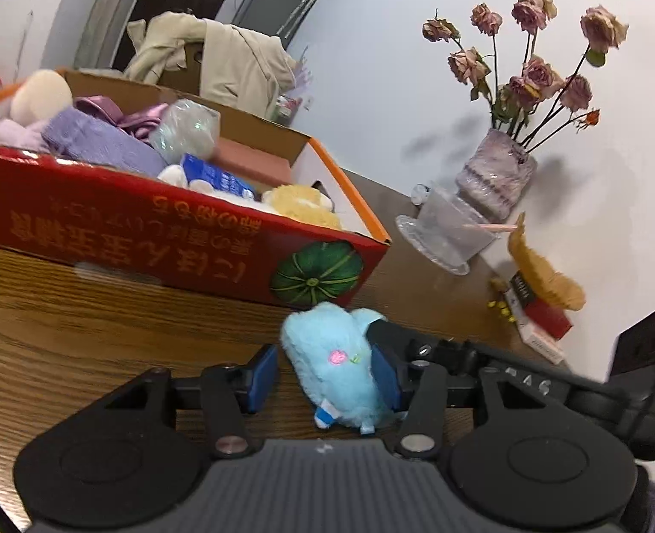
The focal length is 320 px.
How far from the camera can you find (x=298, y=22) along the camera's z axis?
215.8cm

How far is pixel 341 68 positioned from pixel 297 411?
1.640 m

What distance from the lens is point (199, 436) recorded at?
11.9 cm

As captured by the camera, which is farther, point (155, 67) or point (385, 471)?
point (155, 67)

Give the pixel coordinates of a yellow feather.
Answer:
(545, 275)

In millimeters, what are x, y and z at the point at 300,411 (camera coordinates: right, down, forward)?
(-15, 78, 159)

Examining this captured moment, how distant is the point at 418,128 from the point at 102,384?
3.232 feet

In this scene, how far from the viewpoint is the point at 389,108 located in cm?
102.1

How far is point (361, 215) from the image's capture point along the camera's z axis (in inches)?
9.36

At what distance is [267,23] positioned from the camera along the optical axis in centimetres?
211.2

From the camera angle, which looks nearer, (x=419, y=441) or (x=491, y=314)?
(x=419, y=441)

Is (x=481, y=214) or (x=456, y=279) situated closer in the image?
(x=456, y=279)

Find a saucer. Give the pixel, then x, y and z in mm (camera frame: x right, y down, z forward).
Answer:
(417, 241), at (133, -37, 460)

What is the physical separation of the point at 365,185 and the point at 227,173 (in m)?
0.378

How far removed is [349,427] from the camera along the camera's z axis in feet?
0.527

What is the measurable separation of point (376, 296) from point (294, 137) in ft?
0.691

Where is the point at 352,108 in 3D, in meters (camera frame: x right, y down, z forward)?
(0.105, -0.670, 1.235)

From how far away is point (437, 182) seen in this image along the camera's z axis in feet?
2.612

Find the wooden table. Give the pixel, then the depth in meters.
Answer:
[92, 330], 0.128 meters

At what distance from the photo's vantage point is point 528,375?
101mm

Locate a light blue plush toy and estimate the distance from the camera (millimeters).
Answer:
(334, 364), 146 millimeters
